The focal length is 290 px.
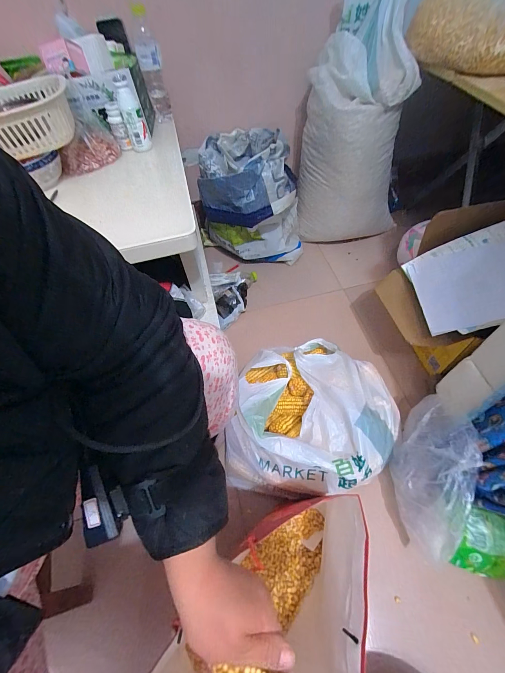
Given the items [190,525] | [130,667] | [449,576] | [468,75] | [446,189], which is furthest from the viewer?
[446,189]

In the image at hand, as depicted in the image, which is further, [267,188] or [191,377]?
[267,188]

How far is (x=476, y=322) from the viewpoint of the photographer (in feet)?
1.957

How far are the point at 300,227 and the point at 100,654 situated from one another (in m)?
1.211

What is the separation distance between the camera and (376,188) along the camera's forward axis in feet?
3.065

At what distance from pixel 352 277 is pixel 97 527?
40.56 inches

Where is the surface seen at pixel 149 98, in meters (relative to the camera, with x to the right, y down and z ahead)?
(-0.304, -0.703, 0.854)

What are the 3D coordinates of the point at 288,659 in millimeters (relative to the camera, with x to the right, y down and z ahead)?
(31, 276, 252)

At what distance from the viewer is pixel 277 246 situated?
1036 mm

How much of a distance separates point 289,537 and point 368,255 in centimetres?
95.0

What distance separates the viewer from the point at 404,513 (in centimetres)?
60.0

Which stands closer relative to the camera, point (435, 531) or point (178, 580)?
point (178, 580)

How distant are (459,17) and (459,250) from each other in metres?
0.537

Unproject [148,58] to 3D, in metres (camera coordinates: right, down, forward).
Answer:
(-0.278, -0.742, 0.772)

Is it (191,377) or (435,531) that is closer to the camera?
(191,377)

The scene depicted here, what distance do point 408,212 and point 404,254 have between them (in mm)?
398

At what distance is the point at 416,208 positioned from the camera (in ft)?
3.886

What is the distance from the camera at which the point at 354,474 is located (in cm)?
54.8

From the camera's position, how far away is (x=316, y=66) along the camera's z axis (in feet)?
2.579

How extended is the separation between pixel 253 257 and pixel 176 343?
852 mm

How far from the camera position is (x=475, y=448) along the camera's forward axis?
1.659 feet

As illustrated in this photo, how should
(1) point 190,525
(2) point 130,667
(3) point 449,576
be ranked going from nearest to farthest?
(1) point 190,525 < (2) point 130,667 < (3) point 449,576

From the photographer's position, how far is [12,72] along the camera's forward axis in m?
0.793
